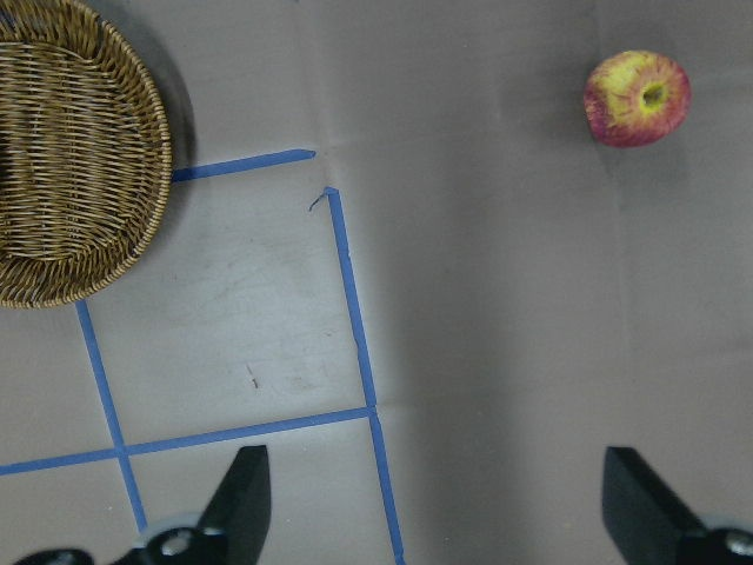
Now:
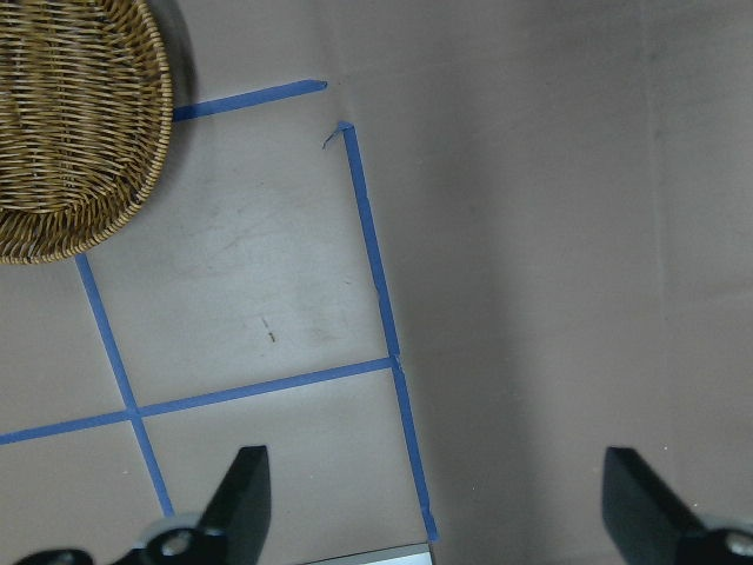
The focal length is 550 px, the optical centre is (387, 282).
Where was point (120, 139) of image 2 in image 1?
[123, 196]
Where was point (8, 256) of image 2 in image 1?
[13, 300]
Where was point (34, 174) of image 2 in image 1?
[43, 225]
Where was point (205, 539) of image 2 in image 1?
on the gripper
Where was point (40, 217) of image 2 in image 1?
[45, 264]
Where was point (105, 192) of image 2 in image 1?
[106, 244]
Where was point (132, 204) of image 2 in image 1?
[129, 257]
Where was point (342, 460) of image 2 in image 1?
[318, 505]
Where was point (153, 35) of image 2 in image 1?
[157, 108]
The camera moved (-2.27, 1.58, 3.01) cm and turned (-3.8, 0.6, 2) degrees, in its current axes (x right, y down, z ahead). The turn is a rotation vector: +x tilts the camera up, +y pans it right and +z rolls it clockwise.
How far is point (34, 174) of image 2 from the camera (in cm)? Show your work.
Same point in image 1: (43, 225)
Lens distortion: small
Corrected for the turn = (43, 225) rotated by (3.8, -0.6, -2) degrees = (30, 200)
Shift in y = 200 - 174 = 26 px
Pixels from centre = 200 - 282 = -82 px
Depth = (focal length * move down - pixels from centre * move ahead) / shift = (550 * 1.58 - (-82) * 3.01) / 26 = (869 - (-246.82)) / 26 = 1115.82 / 26 = 42.9 cm
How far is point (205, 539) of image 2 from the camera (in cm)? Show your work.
Same point in image 1: it moves with the camera, so can't triangulate
Depth by eye ≈ 9.9 cm
